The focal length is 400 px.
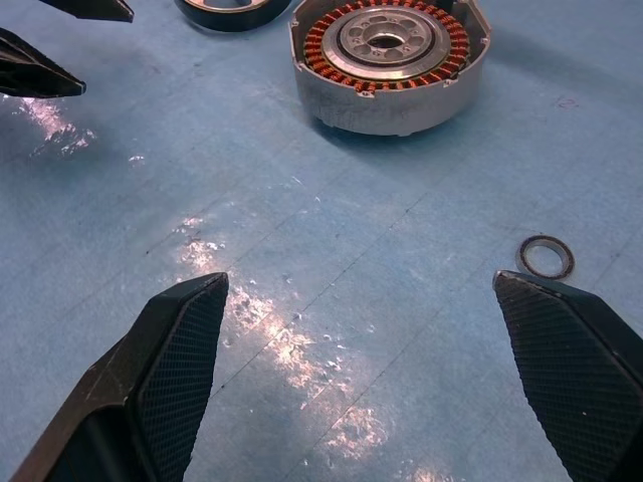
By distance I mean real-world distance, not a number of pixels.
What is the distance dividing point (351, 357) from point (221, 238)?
78 mm

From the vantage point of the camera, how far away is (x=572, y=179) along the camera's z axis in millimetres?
189

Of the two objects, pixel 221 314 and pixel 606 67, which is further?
pixel 606 67

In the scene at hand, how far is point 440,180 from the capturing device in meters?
0.190

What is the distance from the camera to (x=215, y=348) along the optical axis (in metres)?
0.096

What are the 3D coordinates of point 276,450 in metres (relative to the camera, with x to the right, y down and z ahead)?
(-0.014, 0.072, 0.137)

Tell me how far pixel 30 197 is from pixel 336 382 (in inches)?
7.05

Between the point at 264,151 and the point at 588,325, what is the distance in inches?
6.60

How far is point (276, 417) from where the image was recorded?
14.2cm

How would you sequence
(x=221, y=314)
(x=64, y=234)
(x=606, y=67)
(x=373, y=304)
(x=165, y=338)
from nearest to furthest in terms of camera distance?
1. (x=165, y=338)
2. (x=221, y=314)
3. (x=373, y=304)
4. (x=64, y=234)
5. (x=606, y=67)

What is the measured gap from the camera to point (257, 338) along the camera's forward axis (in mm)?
156

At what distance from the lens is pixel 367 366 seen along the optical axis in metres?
0.149

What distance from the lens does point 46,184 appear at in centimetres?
20.4

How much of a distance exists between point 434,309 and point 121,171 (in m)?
0.167

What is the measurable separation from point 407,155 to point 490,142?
45mm

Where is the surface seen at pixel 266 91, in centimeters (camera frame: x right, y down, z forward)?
(-2.9, -8.7, 22.9)

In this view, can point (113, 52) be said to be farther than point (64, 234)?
Yes

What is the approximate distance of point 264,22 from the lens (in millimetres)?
260

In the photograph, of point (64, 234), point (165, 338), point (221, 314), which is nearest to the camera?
point (165, 338)

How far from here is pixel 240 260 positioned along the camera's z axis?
0.174 m

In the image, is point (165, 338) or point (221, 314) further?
point (221, 314)

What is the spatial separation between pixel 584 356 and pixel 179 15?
1.001 ft

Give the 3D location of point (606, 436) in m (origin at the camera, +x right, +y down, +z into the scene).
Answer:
(0.047, 0.032, 0.064)
